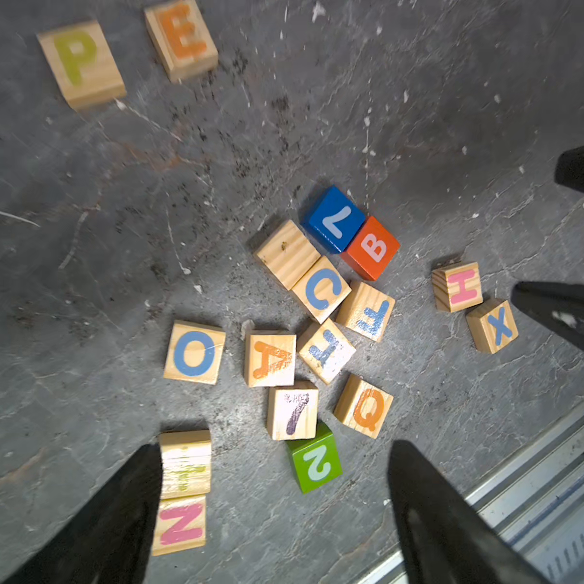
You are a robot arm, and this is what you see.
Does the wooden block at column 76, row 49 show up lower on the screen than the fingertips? No.
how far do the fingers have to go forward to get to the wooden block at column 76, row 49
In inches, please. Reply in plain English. 5.3 in in the pointing direction.
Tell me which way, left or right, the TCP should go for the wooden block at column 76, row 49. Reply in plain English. Going by the photo, left.
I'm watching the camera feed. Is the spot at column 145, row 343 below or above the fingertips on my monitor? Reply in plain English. The spot at column 145, row 343 appears above the fingertips in the image.
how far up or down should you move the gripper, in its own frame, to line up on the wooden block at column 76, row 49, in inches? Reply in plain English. Around 4.3 in up, I think.
